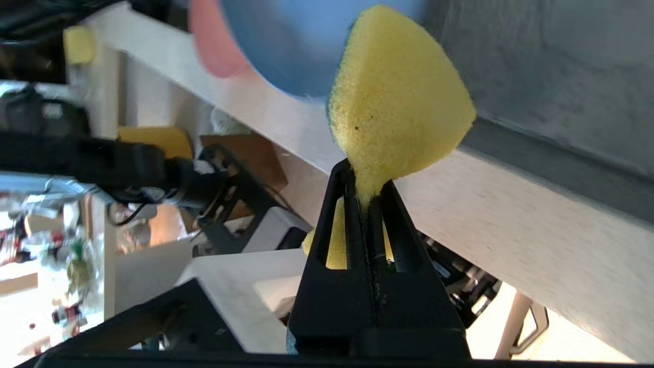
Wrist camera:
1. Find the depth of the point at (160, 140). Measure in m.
It's roughly 2.136 m from the lens.
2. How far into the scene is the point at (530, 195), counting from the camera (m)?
It's roughly 0.290 m from the lens.
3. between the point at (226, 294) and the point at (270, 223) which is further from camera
That would be the point at (270, 223).
